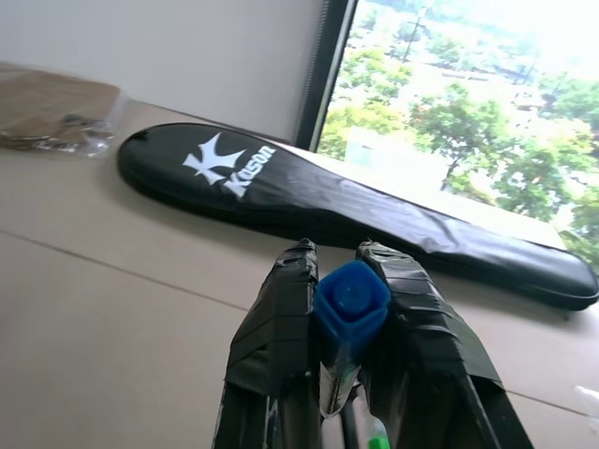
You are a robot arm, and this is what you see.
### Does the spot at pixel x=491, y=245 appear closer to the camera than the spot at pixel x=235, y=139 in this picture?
yes

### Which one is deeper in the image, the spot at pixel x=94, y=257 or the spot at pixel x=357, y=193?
the spot at pixel x=357, y=193

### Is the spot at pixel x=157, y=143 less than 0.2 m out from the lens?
no

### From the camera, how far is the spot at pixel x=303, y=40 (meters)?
0.744 m

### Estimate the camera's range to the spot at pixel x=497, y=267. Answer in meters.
0.445 m

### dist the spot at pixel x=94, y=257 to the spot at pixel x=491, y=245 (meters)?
0.466 m

